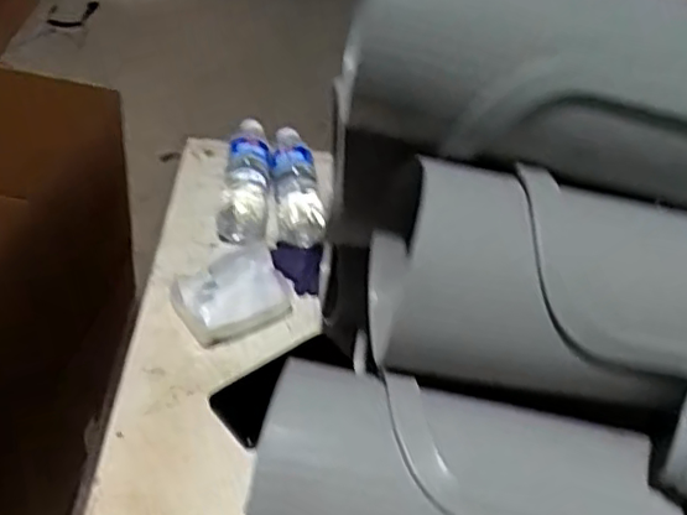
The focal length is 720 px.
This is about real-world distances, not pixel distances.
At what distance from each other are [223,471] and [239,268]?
0.831 ft

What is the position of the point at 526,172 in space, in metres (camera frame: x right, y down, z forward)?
(0.135, -0.062, 0.536)

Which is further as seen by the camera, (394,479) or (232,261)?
(232,261)

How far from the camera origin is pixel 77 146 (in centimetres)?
117.4

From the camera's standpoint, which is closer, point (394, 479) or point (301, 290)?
point (394, 479)

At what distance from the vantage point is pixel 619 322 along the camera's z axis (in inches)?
20.53

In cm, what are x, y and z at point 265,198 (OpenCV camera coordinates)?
(-10.9, -8.2, 100.1)

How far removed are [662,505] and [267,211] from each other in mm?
631

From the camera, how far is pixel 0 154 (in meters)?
1.196

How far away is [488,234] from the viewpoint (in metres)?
0.506

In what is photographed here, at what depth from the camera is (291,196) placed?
3.209ft

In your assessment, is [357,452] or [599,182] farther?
[599,182]

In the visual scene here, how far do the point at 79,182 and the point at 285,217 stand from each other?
0.422 m

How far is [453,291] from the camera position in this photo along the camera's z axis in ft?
1.681

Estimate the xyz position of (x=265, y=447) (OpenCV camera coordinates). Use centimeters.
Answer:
(-5.2, 12.6, 47.5)

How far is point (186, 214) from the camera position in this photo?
3.301 feet

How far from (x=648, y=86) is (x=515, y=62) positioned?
0.098 metres

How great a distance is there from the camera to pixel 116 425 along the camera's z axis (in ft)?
2.461

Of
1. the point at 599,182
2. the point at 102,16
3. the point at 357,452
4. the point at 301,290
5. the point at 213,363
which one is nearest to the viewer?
the point at 357,452

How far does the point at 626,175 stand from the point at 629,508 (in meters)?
0.240

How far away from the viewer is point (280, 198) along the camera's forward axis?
0.985 meters

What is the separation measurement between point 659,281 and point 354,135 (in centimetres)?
25.6

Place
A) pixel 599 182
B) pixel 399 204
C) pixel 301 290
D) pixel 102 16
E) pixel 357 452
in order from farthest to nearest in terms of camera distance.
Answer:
pixel 102 16
pixel 301 290
pixel 399 204
pixel 599 182
pixel 357 452
